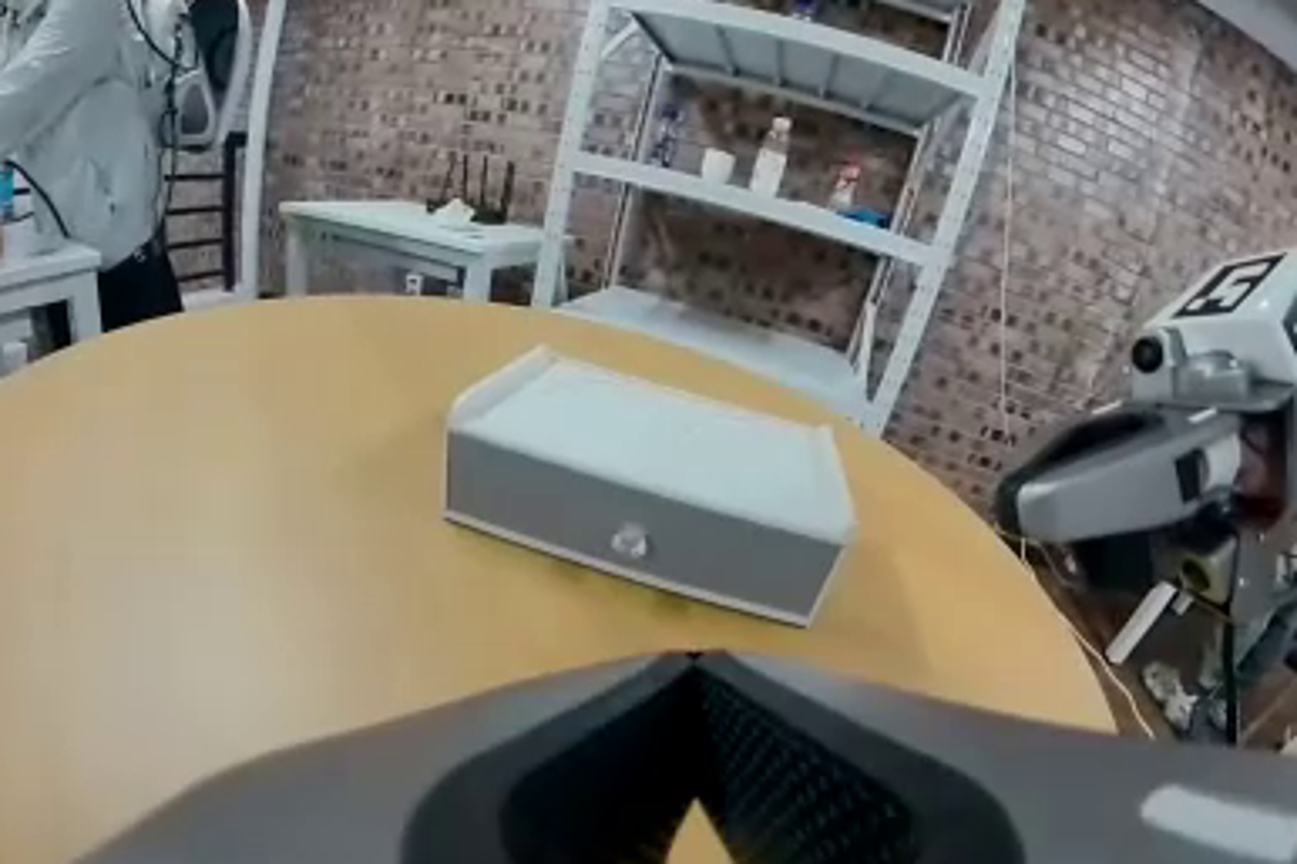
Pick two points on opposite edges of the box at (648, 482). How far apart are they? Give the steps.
Actual span ≈ 24.7 cm
Edges: (449, 427), (850, 539)
Span in pixels = √((850 − 449)² + (539 − 427)²) = 416 px
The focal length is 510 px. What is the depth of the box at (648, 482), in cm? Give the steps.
Depth = focal length × actual span / span in pixels = 510 × 24.7 / 416 = 30.3 cm
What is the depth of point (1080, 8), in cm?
122.8
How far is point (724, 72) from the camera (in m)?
1.70
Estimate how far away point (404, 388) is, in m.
0.46
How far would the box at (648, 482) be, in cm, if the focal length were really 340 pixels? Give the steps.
Depth = focal length × actual span / span in pixels = 340 × 24.7 / 416 = 20.2 cm
